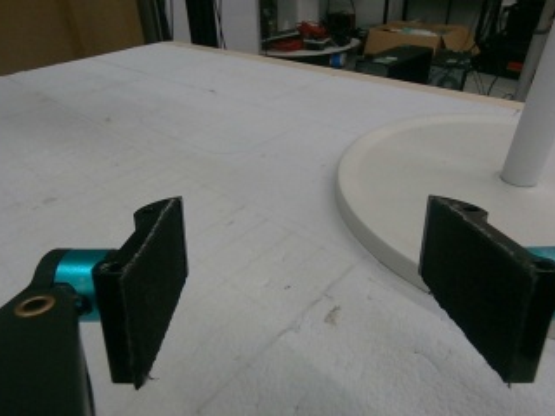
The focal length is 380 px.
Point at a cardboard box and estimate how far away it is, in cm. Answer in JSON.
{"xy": [437, 37], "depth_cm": 219.3}
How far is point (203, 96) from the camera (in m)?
0.412
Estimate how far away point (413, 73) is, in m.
1.691
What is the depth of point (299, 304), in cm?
16.4
